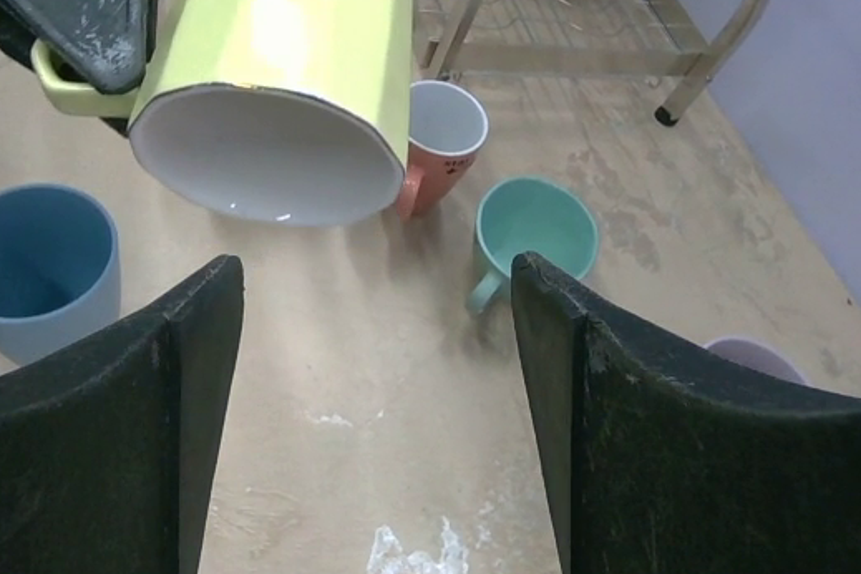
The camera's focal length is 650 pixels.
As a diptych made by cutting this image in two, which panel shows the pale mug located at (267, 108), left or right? left
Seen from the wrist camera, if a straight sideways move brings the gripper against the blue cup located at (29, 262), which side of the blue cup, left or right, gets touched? right
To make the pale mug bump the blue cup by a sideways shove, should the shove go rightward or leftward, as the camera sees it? leftward
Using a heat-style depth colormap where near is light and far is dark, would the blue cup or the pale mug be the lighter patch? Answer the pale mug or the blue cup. the pale mug
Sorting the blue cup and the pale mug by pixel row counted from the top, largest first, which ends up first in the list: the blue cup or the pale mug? the blue cup
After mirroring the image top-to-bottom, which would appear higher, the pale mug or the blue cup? the blue cup
